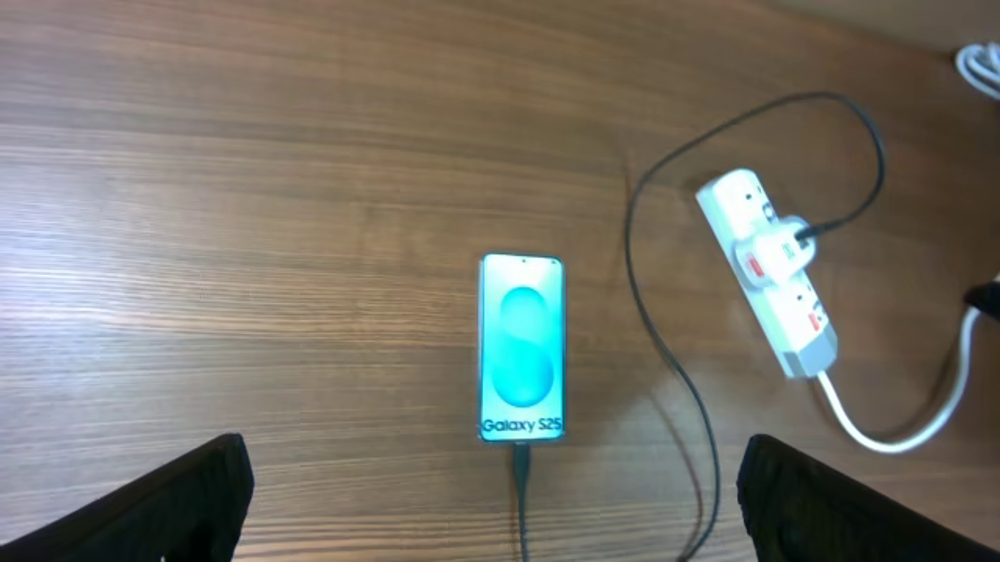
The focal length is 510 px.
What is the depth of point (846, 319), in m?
0.529
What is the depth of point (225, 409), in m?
0.336
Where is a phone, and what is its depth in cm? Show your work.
Pixel: (522, 280)
Edges: (521, 256), (521, 441)
Apparent span = 441 − 256 = 185 px
Actual span ≈ 14.5 cm
Depth = focal length × actual span ÷ apparent span = 510 × 14.5 ÷ 185 = 40.0 cm
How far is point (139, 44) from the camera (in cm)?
35.3
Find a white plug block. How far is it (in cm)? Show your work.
Pixel: (735, 202)
Edges: (731, 172), (829, 367)
Apparent span = √((829 − 731)² + (367 − 172)²) = 218 px
Actual span ≈ 20.9 cm
Depth = focal length × actual span ÷ apparent span = 510 × 20.9 ÷ 218 = 48.9 cm
